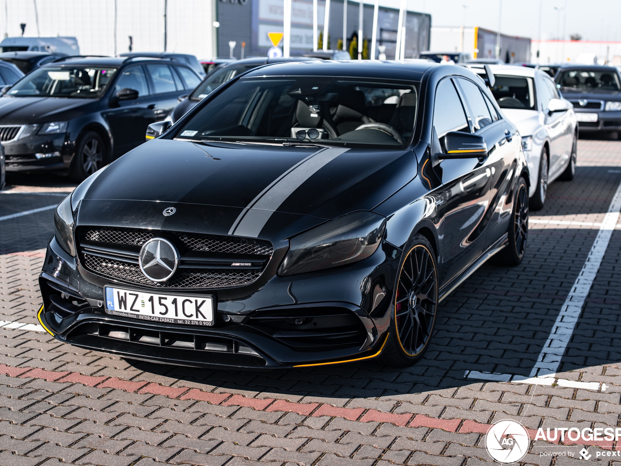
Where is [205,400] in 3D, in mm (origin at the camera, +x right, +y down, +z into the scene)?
(-541, 858, 3859)

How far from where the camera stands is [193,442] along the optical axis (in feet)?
11.1

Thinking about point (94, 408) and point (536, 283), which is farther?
point (536, 283)

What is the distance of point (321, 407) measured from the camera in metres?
3.80

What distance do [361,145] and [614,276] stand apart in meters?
3.06

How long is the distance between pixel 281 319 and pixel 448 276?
61.9 inches

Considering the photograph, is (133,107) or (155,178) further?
(133,107)

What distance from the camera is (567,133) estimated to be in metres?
10.9

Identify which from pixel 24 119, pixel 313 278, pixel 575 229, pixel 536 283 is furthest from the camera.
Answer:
pixel 24 119

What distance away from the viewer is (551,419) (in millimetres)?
3687

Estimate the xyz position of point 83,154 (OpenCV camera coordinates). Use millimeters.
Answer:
(-3332, -1153, 11006)

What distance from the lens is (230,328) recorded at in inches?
143

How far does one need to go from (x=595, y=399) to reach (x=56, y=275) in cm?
291

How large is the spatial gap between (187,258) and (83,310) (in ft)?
2.17

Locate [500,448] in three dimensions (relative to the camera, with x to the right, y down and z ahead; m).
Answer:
(0.85, 0.97, 3.39)

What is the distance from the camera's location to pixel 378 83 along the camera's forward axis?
5100 millimetres

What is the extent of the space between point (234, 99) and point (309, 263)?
214cm

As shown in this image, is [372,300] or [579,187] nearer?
[372,300]

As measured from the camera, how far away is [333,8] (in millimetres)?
74784

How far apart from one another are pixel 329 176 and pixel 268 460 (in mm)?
1585

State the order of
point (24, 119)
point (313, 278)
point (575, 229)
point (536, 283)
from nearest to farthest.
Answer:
1. point (313, 278)
2. point (536, 283)
3. point (575, 229)
4. point (24, 119)

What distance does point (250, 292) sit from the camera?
3606 millimetres

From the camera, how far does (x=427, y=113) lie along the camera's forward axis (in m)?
4.84
